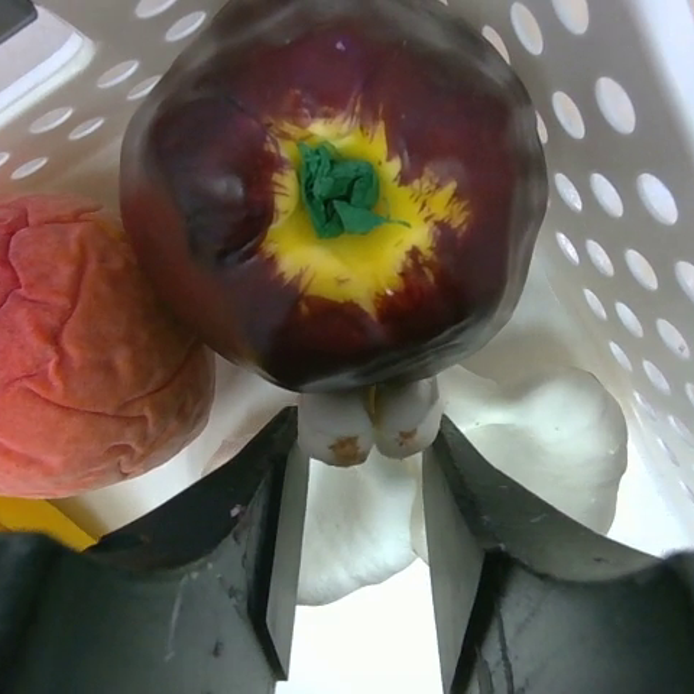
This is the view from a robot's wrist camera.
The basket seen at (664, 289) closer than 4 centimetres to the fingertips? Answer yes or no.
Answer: no
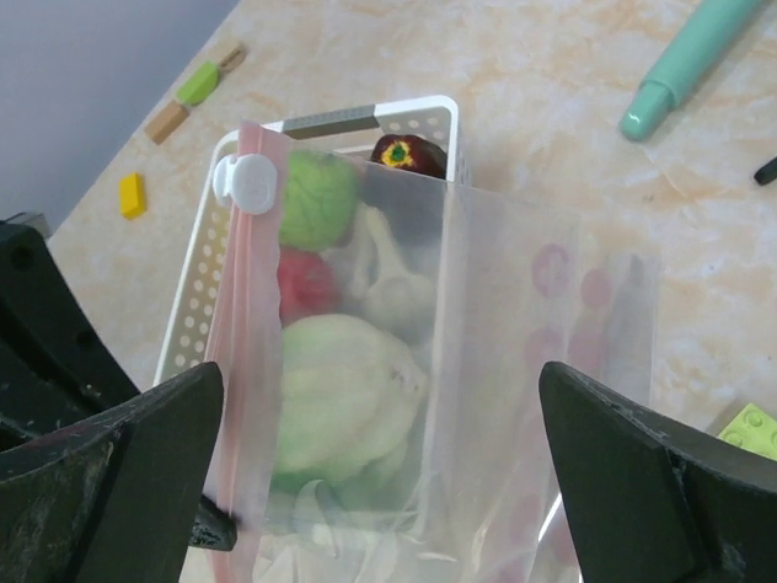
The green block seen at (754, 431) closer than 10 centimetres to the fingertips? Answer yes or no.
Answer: no
